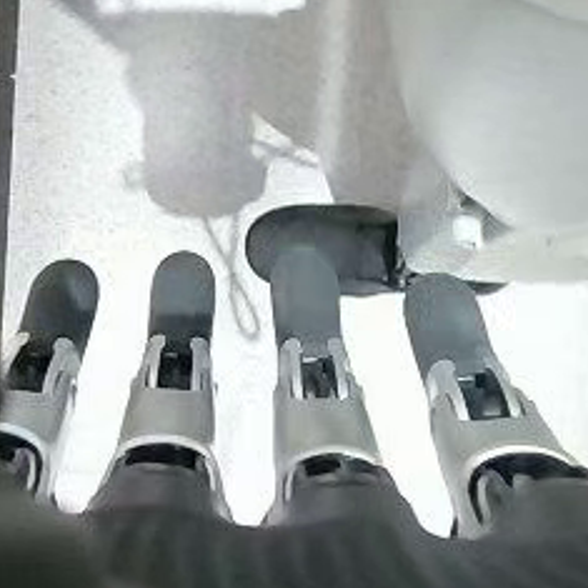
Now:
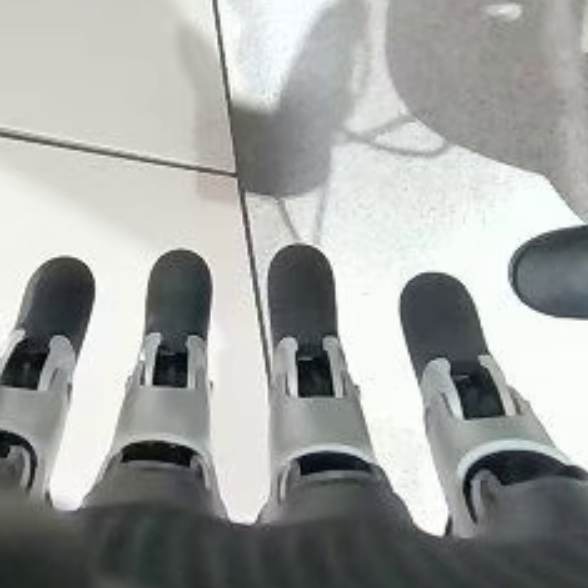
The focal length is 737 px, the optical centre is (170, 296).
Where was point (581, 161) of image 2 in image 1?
[330, 141]
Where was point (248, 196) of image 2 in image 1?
[19, 106]
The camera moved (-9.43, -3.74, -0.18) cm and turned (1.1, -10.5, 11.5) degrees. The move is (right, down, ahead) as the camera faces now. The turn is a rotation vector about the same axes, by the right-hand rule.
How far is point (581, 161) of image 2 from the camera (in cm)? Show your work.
In image 1: (330, 141)
Lens distortion: small
Without the rotation = (330, 141) rotated by (-1.1, 10.5, -11.5) degrees = (441, 103)
Parallax in x = 441 − 581 = -140 px
Pixels from centre = 441 − 170 = 271 px
Depth = (focal length × move right − pixels from centre × move ahead) / parallax = (737 × (-9.43) − 271 × (-0.18)) / (-140) = (-6949.91 − (-48.78)) / (-140) = -6901.13 / (-140) = 49.3 cm
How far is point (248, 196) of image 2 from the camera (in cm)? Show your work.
In image 1: (19, 106)
Lens distortion: small
Without the rotation = (19, 106) rotated by (-1.1, 10.5, -11.5) degrees = (123, 145)
Parallax in x = 123 − 248 = -125 px
Pixels from centre = 123 − 170 = -47 px
Depth = (focal length × move right − pixels from centre × move ahead) / parallax = (737 × (-9.43) − (-47) × (-0.18)) / (-125) = (-6949.91 − 8.46) / (-125) = -6958.37 / (-125) = 55.7 cm
